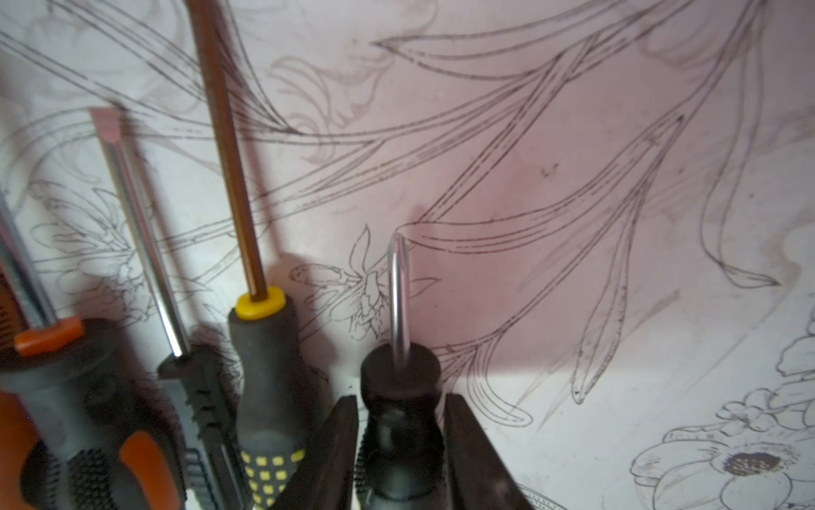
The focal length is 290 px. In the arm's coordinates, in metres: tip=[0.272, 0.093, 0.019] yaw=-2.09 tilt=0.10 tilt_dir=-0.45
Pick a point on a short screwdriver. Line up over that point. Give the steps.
Short screwdriver: at (400, 370)
Where the gripper would land: (402, 413)
Gap right in the image: about -0.001 m
Gap up in the image: about 0.018 m
Image right, in the arm's axes = (cos(yaw), sin(yaw)) = (cos(-2.09), sin(-2.09)) = (-0.496, -0.868)
Image up, in the arm's axes = (-sin(yaw), cos(yaw)) = (0.868, -0.496)
Move = gap right * image right + gap up * image up = -0.001 * (-0.496, -0.868) + 0.018 * (0.868, -0.496) = (0.016, -0.008) m
New position = tip + move = (0.272, 0.093) + (0.016, -0.008) = (0.288, 0.085) m
Distance to move = sqrt(0.016^2 + (-0.008)^2) = 0.018 m
Lined up before the move (within 0.02 m)? 0.018 < 0.02, so yes
